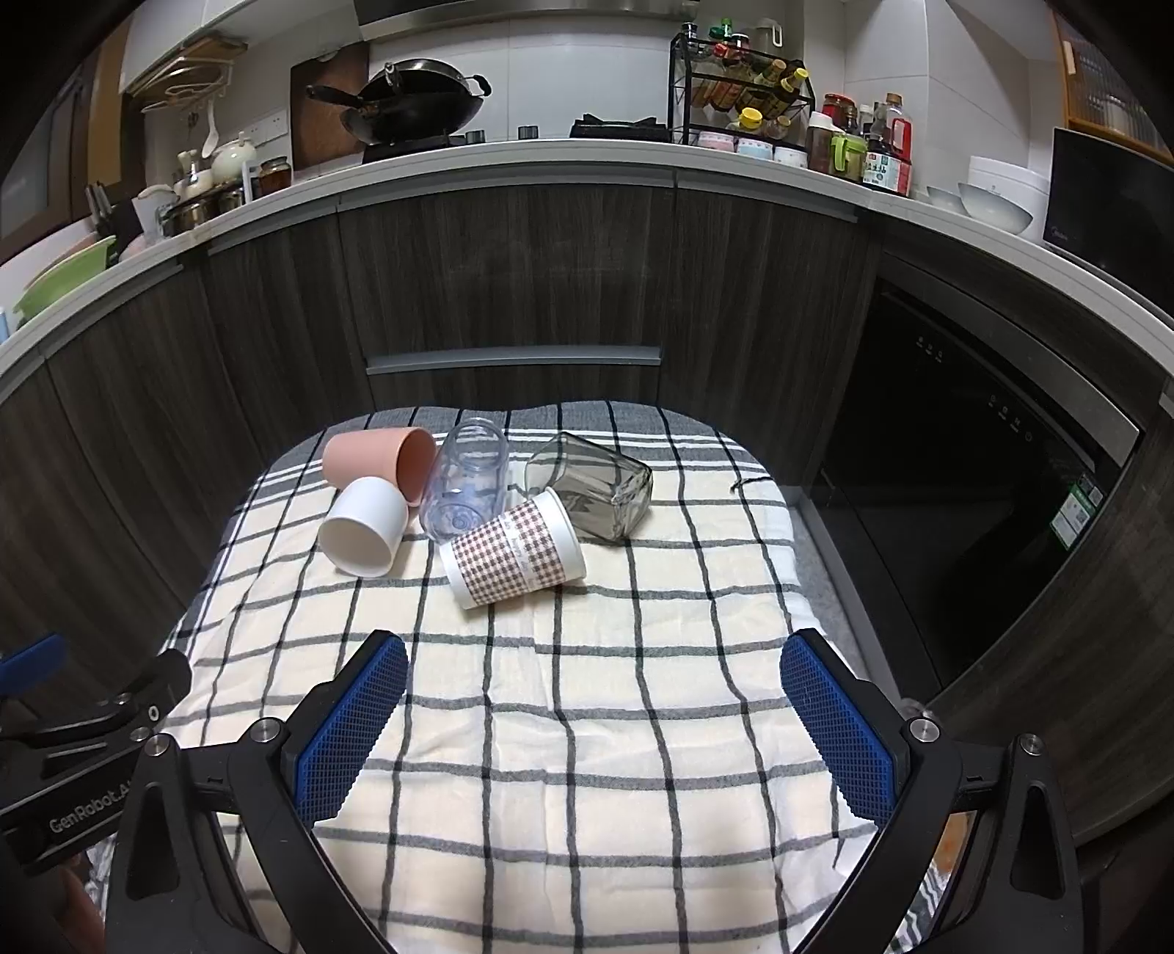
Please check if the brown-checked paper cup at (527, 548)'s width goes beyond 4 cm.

yes

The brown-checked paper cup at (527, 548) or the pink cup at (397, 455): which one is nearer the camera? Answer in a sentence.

Between the brown-checked paper cup at (527, 548) and the pink cup at (397, 455), the lens is nearest to the brown-checked paper cup.

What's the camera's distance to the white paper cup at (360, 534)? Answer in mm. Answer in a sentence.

The range from the camera to the white paper cup at (360, 534) is 321 mm.

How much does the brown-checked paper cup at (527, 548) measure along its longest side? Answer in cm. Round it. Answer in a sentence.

The span of the brown-checked paper cup at (527, 548) along its longest direction is 10 cm.

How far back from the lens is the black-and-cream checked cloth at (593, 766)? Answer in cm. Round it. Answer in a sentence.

Measured from the camera, the black-and-cream checked cloth at (593, 766) is 25 cm away.

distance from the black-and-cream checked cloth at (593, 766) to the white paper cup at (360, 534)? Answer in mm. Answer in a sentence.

The real-world distance between the black-and-cream checked cloth at (593, 766) and the white paper cup at (360, 534) is approximately 240 mm.

